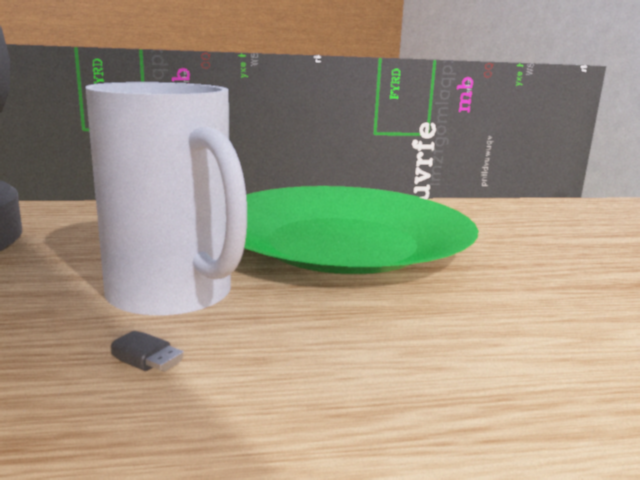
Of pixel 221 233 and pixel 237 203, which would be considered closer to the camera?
pixel 237 203

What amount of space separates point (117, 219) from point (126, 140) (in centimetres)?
4.1

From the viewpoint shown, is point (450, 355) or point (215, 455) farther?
point (450, 355)

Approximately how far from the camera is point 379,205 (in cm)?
47.6

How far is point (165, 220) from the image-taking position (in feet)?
0.940

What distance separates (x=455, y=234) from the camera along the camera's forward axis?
1.319 ft

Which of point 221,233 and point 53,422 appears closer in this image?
point 53,422

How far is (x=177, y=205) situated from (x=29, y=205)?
25.9 centimetres

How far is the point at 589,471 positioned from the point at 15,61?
68.2 cm

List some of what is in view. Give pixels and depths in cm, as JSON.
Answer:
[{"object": "plug", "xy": [145, 351], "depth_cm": 25.0}]

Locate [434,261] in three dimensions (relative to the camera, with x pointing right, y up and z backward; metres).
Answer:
(0.078, -0.015, -0.393)

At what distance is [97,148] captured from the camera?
284 millimetres

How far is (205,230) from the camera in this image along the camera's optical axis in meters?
0.300

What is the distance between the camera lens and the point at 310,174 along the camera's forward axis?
745 millimetres

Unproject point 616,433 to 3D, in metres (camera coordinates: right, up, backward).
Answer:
(0.115, -0.075, -0.223)

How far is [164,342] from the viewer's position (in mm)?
258

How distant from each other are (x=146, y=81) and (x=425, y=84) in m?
0.341

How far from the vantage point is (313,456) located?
0.670 ft
